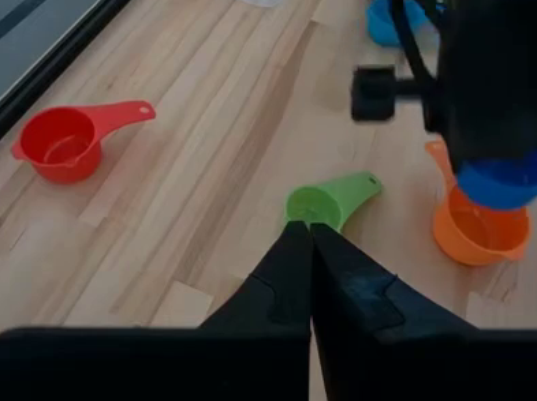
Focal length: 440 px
Question: After mirroring the image top-to-bottom, which would appear higher, the red cup at (x=63, y=132) or the green cup at (x=324, y=202)? Answer in JSON.
Answer: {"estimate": "the green cup"}

Question: Turn the image a quarter turn counterclockwise. Which of the green cup at (x=324, y=202) or the red cup at (x=63, y=132) would then be further right? Answer in JSON.
Answer: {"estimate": "the green cup"}

Question: If a robot asked for the leftmost of the green cup at (x=324, y=202) and the red cup at (x=63, y=132) picked the green cup at (x=324, y=202), did it make a mistake? Answer in JSON.
Answer: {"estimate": "yes"}

Question: A person facing the same way as the camera: which side of the green cup at (x=324, y=202) is the red cup at (x=63, y=132) on for them, left or right? Answer in JSON.
Answer: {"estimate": "left"}

